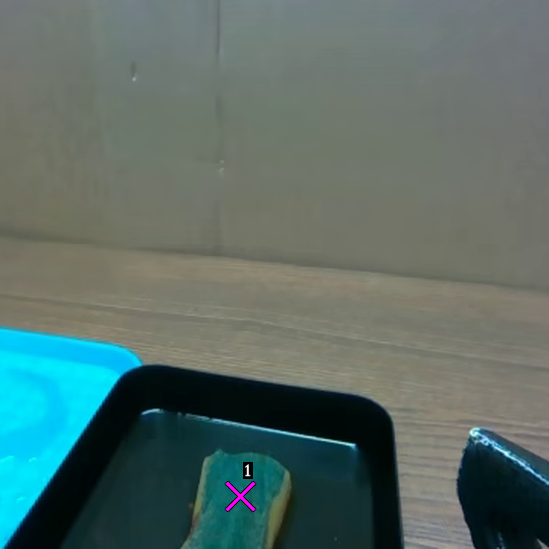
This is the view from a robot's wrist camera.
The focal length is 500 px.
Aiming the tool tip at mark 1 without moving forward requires 0.01 m right and 0.15 m down.
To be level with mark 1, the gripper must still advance 0.12 m.
